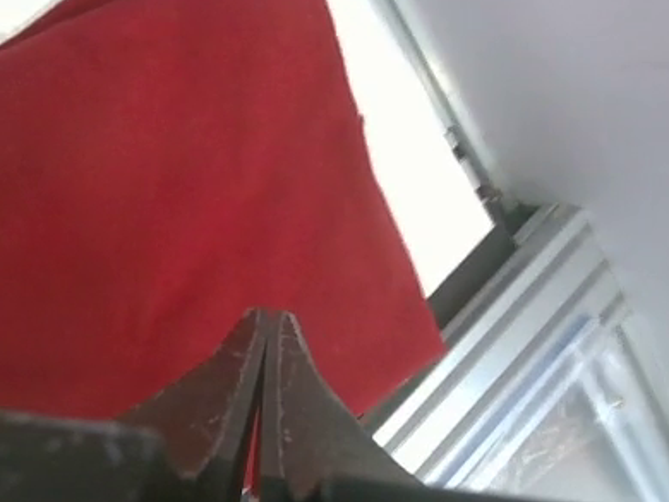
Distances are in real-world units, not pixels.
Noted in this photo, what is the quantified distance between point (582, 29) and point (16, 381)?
28.2 cm

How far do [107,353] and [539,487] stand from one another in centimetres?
30.0

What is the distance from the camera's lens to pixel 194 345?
0.266 meters

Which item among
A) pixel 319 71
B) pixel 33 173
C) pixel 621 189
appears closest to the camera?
pixel 33 173

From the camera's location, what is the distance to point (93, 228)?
0.236 metres

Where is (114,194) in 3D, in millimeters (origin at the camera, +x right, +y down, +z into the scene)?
(-81, -21, 239)

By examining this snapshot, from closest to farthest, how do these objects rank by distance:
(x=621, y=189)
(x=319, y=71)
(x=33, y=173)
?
(x=33, y=173) → (x=319, y=71) → (x=621, y=189)

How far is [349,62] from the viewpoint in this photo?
0.322 meters

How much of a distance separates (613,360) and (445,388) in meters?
0.143

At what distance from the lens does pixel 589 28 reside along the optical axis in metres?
0.311

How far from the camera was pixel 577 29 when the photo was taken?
315 millimetres

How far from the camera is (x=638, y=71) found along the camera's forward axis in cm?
31.4

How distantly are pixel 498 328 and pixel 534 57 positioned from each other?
0.480ft

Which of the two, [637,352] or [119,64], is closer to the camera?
[119,64]

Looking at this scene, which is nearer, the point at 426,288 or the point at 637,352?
the point at 426,288

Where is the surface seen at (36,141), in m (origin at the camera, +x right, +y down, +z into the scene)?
(-0.102, -0.038, 0.222)

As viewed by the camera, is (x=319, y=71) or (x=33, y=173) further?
(x=319, y=71)

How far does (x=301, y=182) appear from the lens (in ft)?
0.979

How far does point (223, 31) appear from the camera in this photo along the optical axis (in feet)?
0.860

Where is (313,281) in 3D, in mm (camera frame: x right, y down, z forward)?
(-10, 14, 303)

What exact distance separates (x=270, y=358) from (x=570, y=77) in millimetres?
279

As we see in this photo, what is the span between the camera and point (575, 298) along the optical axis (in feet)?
1.376

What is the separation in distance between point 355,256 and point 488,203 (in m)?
0.114
